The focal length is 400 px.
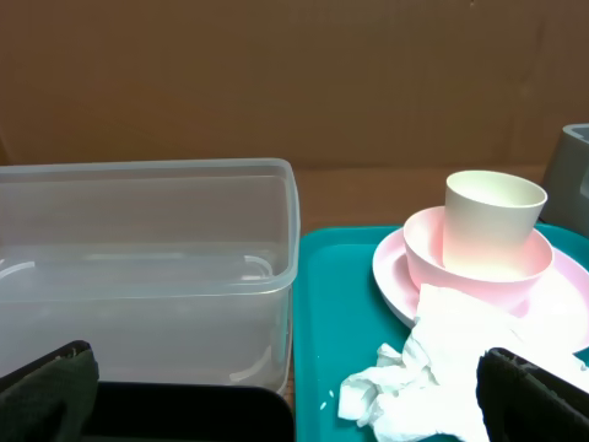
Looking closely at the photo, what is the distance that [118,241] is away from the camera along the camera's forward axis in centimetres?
40.4

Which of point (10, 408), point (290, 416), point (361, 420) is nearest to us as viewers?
point (10, 408)

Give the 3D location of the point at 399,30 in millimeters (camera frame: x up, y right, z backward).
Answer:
(248, 136, -518)

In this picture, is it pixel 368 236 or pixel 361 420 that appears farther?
pixel 368 236

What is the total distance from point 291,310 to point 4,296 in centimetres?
19.3

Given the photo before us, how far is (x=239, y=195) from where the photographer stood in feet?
1.24

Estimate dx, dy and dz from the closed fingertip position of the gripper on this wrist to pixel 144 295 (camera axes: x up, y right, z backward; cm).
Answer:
(-0.7, -8.0, -12.1)

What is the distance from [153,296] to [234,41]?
0.42 meters

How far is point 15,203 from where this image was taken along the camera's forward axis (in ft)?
1.23

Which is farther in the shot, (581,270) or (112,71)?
(112,71)

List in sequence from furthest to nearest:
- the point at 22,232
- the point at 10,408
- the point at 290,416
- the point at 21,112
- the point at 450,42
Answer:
the point at 21,112 > the point at 450,42 > the point at 22,232 > the point at 290,416 > the point at 10,408

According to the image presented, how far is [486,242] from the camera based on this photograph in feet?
1.07

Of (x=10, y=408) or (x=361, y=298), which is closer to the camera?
(x=10, y=408)

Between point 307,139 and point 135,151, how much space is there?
0.865 ft

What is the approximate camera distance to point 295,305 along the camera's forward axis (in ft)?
1.07

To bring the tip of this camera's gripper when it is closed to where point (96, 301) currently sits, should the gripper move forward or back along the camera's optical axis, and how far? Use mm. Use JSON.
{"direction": "forward", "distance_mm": 123}

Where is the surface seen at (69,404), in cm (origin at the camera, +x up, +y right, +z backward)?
(-3.9, -4.8, -8.3)

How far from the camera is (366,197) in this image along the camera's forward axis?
0.53 meters

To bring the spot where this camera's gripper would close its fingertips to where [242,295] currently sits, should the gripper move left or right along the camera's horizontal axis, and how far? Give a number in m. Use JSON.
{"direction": "left", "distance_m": 0.027}

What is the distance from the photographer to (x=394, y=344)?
1.019 feet

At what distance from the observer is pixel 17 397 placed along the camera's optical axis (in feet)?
0.22

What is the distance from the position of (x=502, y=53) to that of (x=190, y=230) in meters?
0.47

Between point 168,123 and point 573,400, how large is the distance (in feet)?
1.95

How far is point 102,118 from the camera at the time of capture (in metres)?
0.58

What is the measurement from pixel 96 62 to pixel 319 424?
21.04 inches

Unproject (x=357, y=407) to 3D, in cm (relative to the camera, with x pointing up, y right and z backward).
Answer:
(-11.9, 4.0, -25.3)

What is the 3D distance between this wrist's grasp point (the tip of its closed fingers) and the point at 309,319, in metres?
0.24
